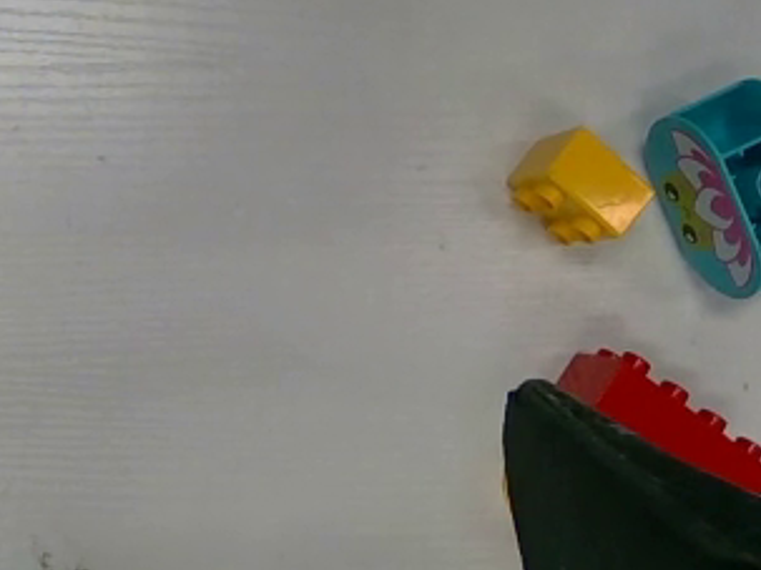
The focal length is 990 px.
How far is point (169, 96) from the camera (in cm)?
30.7
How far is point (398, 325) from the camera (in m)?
0.317
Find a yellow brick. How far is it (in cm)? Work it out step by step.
Pixel: (573, 182)
Endpoints: (532, 147), (625, 232)
Size in the image = sqrt((625 - 532)^2 + (232 - 147)^2) = 126 px
Physical size ≈ 3.9 cm
Distance from the camera = focal length * physical size / size in the image = 990 * 3.9 / 126 = 30.6 cm
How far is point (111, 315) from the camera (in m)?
0.305
